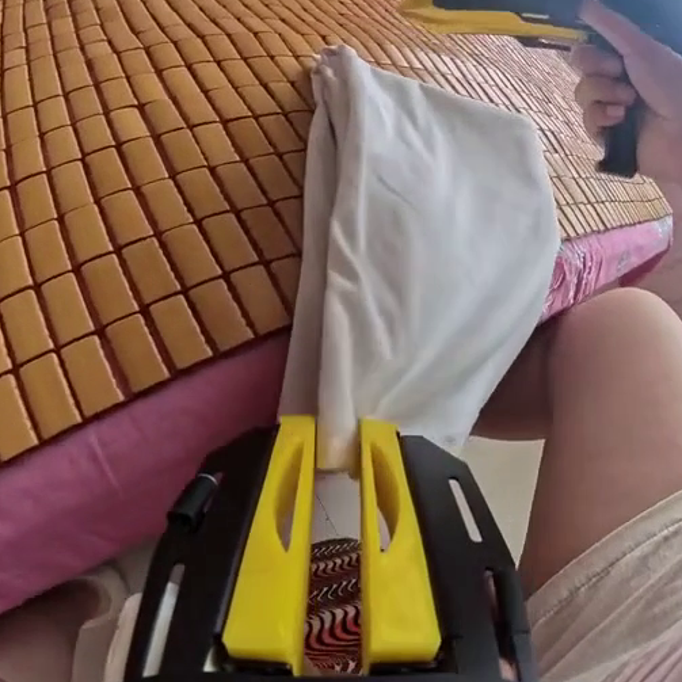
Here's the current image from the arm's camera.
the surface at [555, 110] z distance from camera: 56 centimetres
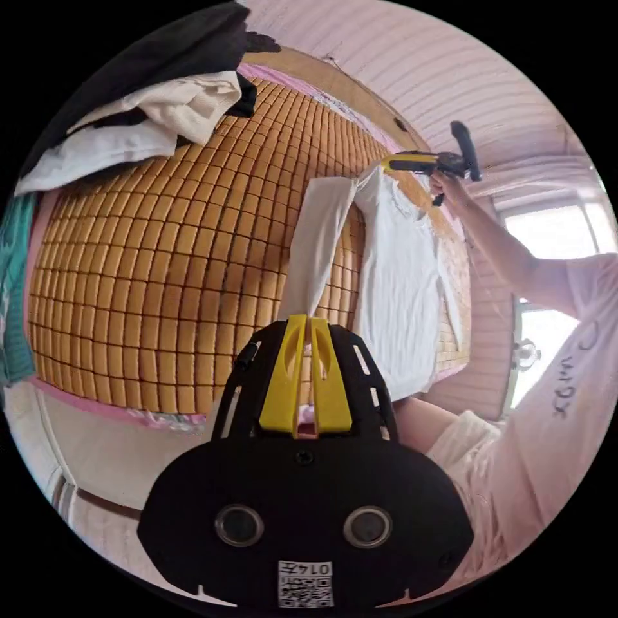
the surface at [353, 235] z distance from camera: 38 centimetres
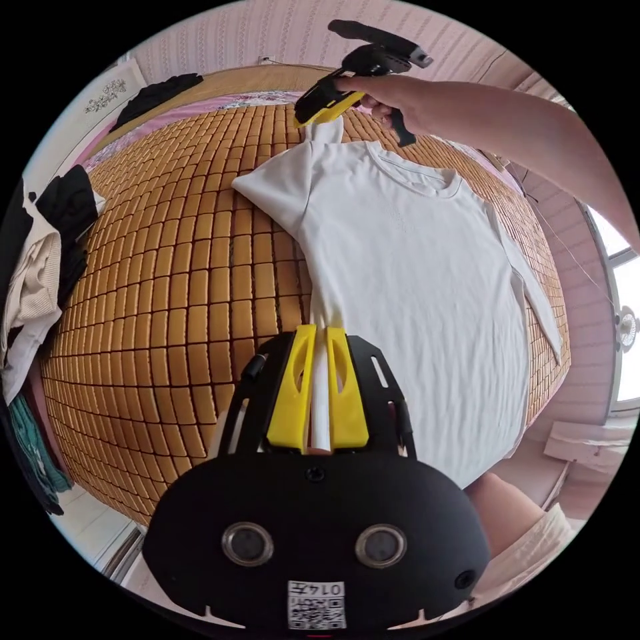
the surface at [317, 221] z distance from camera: 20 centimetres
